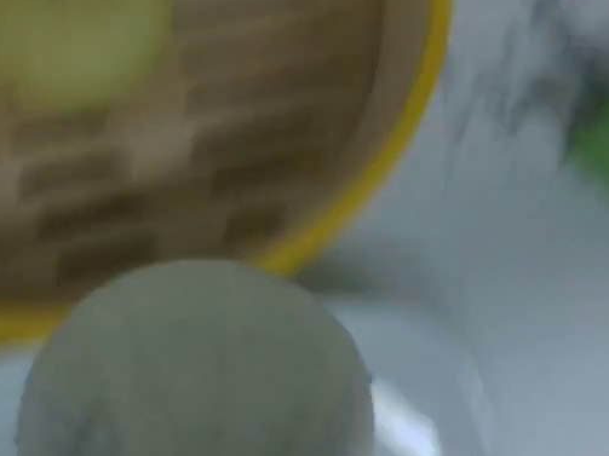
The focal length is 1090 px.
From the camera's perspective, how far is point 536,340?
373mm

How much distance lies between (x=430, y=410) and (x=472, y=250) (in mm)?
54

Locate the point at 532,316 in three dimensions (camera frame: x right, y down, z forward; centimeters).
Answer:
(7.4, 3.0, 37.4)

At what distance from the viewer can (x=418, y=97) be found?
30.7cm

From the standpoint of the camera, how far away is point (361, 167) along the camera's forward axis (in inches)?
11.97

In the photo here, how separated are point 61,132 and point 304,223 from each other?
0.236 ft

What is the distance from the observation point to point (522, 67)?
0.39m

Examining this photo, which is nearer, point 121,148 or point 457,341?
point 121,148

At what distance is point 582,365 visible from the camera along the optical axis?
37.8cm

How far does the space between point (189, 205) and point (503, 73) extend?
12.9 cm

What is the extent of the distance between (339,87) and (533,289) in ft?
0.34

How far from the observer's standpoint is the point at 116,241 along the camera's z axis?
30.1 centimetres

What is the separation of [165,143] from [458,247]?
0.11 meters

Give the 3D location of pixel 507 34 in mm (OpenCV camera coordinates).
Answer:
(67, -64, 385)

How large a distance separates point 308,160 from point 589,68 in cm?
12.4

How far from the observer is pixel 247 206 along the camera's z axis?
1.033 ft

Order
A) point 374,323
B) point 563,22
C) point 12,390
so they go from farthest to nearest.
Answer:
point 563,22 > point 374,323 > point 12,390

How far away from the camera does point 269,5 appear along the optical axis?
322mm

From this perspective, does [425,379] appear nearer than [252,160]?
No

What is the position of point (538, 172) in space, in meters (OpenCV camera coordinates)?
(0.077, -0.018, 0.381)

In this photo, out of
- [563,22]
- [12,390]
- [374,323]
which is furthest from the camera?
[563,22]

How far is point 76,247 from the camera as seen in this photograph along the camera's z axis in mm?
297

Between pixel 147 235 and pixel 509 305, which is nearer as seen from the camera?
pixel 147 235
